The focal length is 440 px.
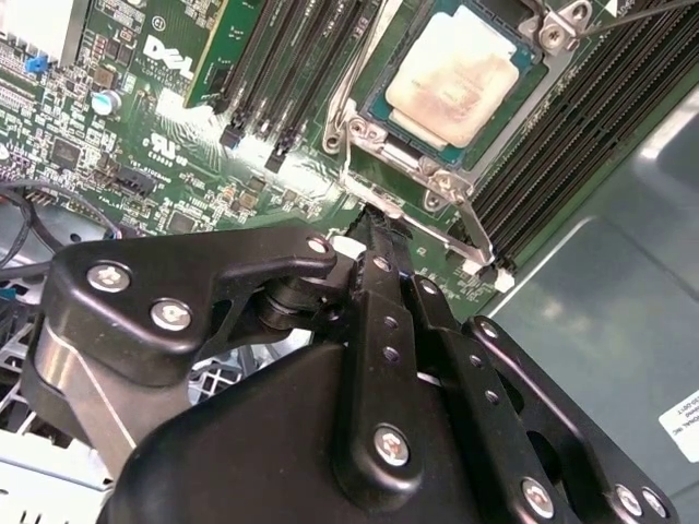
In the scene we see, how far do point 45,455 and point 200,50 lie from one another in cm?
18.6

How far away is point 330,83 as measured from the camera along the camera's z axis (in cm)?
17.9

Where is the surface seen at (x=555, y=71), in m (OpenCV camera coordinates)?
(0.085, -0.077, 0.176)

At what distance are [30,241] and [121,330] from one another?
20.1 cm

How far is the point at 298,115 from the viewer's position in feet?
0.61

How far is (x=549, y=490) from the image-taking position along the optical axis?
0.07m

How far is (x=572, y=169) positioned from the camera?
19.9 centimetres

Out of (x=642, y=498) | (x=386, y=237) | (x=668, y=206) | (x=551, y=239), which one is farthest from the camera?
(x=551, y=239)

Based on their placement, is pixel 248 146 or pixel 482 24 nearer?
pixel 482 24

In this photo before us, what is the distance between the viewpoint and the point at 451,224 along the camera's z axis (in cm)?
21.5

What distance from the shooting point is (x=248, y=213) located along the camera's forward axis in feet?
0.69

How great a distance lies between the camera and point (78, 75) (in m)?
0.18

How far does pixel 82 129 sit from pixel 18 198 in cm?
4.4

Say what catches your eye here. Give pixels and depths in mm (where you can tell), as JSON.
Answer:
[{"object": "silver-grey cpu", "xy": [453, 74], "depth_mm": 170}, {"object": "cpu cover", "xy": [404, 153], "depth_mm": 190}, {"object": "wire locking lever", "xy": [472, 231]}]

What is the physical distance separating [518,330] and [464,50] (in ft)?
0.43

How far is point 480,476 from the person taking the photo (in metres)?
0.07

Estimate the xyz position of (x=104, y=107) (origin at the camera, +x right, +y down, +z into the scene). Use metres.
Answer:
(-0.100, -0.063, 0.177)

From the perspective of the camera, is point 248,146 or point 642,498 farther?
point 248,146
